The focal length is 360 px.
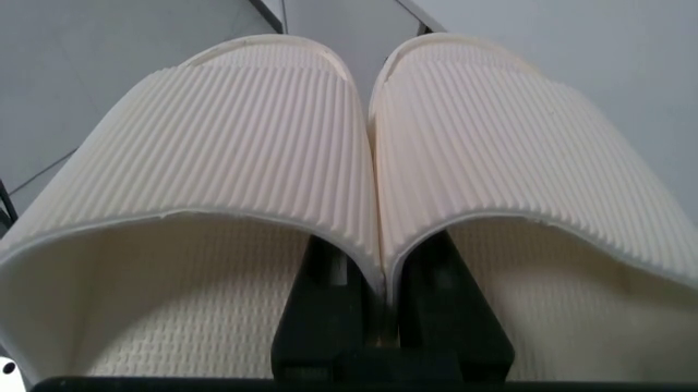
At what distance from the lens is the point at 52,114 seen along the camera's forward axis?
1.344 metres

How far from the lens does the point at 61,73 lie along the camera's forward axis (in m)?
1.402

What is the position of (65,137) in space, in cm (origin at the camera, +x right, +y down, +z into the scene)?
(-104.2, -20.8, 132.0)

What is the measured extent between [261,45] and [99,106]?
150.4 centimetres

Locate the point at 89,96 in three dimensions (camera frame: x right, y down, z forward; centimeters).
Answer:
(-99.8, -38.1, 138.5)

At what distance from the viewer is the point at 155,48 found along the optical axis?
1500 mm

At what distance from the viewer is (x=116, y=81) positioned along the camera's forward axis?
142.2 cm

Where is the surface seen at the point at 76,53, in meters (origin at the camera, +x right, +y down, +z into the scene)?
(-1.092, -0.570, 1.441)

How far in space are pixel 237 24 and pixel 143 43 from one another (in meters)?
0.401

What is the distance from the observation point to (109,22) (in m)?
1.521

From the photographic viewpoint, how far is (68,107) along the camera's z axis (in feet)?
4.465

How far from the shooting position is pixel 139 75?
56.53 inches

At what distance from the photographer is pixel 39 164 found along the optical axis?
128.1 centimetres

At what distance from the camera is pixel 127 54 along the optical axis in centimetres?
147.3
